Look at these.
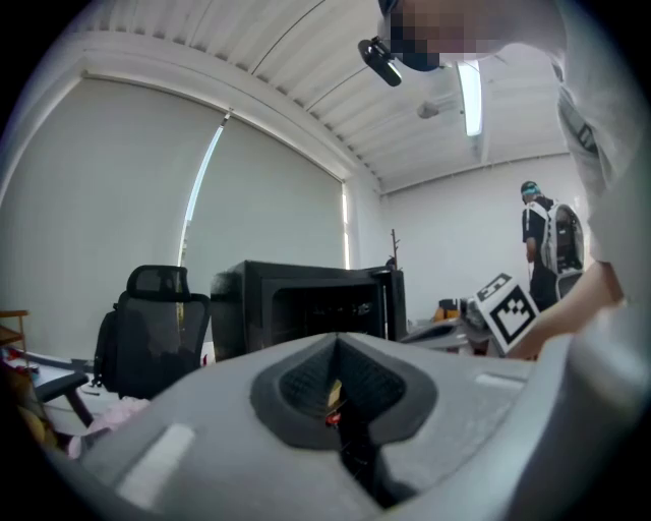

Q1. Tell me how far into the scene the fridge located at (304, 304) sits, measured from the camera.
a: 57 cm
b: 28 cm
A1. a

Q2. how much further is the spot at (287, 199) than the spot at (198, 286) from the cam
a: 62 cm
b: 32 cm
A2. a

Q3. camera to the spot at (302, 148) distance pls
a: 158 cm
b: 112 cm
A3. a

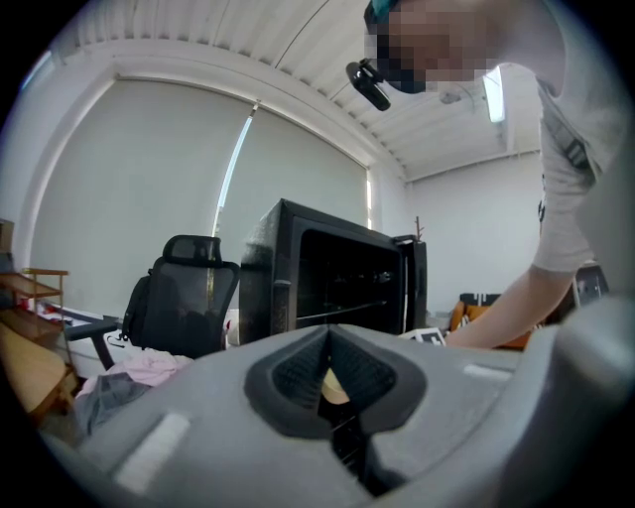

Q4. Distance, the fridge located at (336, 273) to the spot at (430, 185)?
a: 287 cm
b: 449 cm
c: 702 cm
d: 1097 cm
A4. a

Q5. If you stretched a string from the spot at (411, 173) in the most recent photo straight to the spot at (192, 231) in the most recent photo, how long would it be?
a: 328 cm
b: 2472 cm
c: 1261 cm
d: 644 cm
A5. a

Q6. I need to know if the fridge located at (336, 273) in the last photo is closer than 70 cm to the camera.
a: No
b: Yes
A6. b

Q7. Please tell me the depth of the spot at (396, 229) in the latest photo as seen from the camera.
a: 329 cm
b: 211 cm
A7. b

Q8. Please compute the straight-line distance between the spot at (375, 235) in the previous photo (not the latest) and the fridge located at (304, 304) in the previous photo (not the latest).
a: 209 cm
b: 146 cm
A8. a

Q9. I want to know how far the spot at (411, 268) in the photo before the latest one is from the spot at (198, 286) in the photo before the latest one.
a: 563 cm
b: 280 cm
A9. b

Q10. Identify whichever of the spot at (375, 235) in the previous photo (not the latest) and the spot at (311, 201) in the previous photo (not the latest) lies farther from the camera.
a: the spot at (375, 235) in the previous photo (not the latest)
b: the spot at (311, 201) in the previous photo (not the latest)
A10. a

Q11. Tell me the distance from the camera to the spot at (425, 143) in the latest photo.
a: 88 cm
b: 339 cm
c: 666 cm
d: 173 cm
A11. d

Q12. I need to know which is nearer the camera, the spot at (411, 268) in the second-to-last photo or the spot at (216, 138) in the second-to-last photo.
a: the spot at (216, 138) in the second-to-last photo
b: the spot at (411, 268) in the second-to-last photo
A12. a

